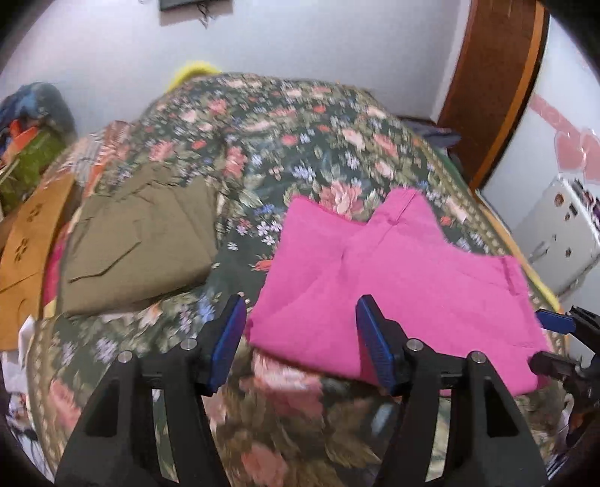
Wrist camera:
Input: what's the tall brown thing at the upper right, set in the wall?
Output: a door
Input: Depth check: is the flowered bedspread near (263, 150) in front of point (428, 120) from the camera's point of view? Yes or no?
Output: yes
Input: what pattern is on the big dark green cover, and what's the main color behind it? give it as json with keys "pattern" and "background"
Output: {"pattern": "floral", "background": "dark green"}
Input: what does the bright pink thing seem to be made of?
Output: soft fabric
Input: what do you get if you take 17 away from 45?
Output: 45 minus 17 is 28.
